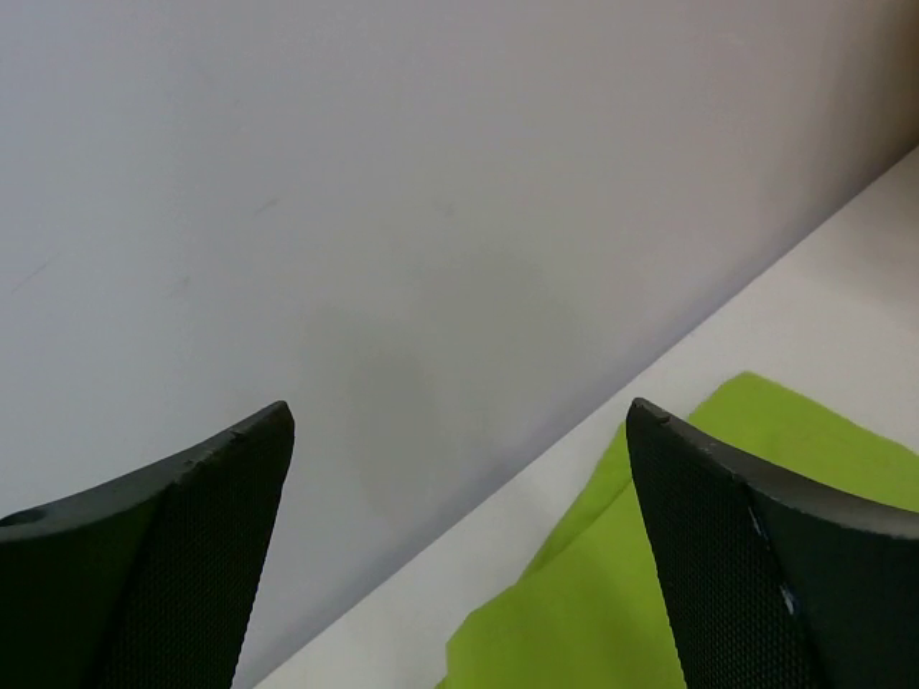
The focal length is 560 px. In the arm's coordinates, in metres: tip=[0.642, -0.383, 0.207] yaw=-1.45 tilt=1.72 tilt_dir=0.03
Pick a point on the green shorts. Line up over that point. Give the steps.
Green shorts: at (633, 590)
Going straight down, the gripper lands at: (659, 645)
Error right in the picture: about -0.006 m
Error up in the picture: about 0.027 m
Picture right, in the arm's axes = (cos(yaw), sin(yaw)) = (cos(-1.45), sin(-1.45)) = (0.121, -0.993)
Picture up, in the arm's axes = (-sin(yaw), cos(yaw)) = (0.993, 0.121)
Move = error right * picture right + error up * picture up = -0.006 * (0.121, -0.993) + 0.027 * (0.993, 0.121) = (0.026, 0.009) m
Target = tip + move = (0.642, -0.383) + (0.026, 0.009) = (0.668, -0.374) m
Length of the move = sqrt(0.026^2 + 0.009^2) = 0.028 m
Lined up before moving (within 0.02 m)? 0.028 >= 0.02, so no
